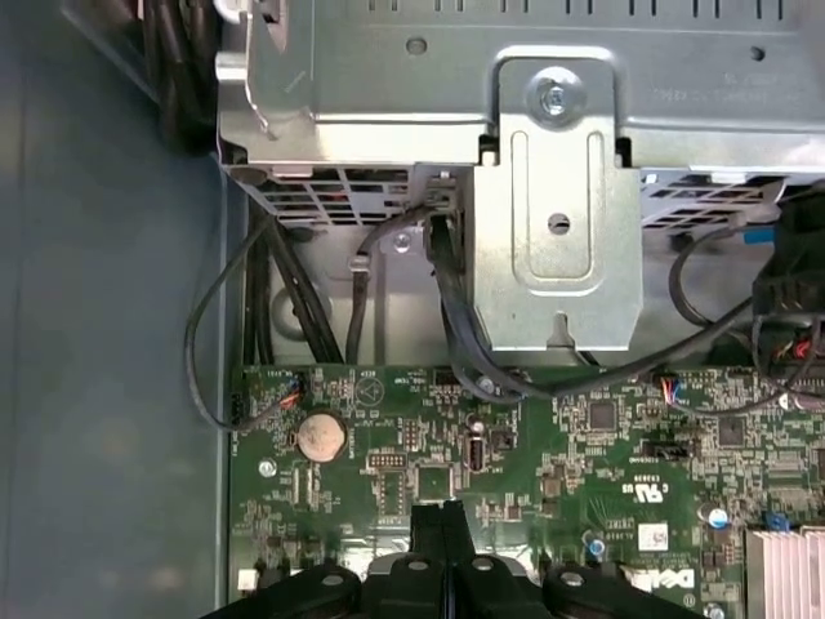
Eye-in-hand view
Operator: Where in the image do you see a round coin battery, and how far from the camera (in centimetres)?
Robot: (319, 436), 22 centimetres
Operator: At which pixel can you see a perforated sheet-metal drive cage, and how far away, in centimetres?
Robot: (554, 244), 14 centimetres
